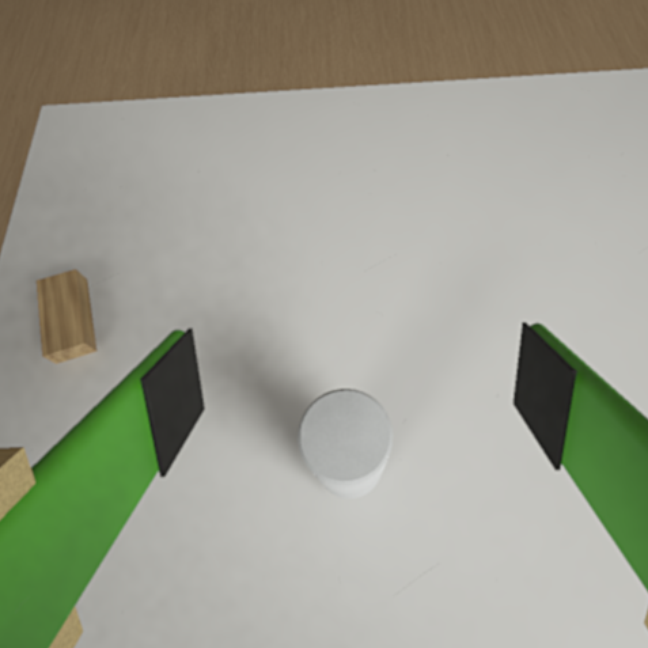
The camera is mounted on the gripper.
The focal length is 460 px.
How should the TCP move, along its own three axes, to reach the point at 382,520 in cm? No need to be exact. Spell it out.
One centimetre to the right / thirteen centimetres down / eight centimetres forward.
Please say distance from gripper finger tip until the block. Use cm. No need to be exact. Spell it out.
Twenty-four centimetres.
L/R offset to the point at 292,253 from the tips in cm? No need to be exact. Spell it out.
Four centimetres to the left.
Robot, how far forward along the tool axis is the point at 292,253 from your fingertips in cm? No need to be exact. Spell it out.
Twenty centimetres.
